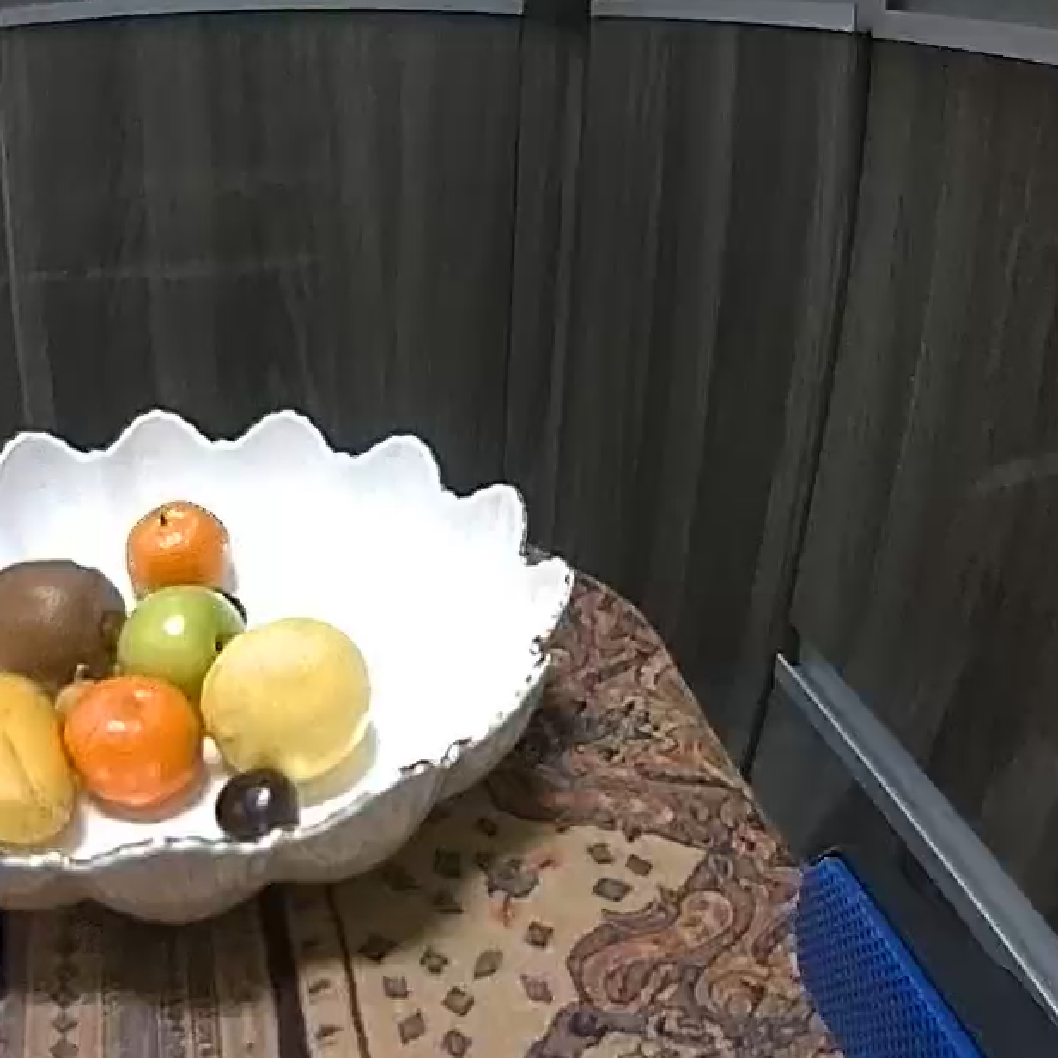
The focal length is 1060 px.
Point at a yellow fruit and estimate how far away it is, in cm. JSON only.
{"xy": [289, 699], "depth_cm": 33.4}
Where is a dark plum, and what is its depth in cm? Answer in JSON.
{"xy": [256, 801], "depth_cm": 32.2}
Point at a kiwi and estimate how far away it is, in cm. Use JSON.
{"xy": [43, 615], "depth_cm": 37.3}
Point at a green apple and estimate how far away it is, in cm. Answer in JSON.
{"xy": [177, 634], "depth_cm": 36.9}
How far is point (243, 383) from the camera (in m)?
0.84
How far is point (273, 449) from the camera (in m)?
0.48
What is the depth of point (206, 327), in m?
0.81
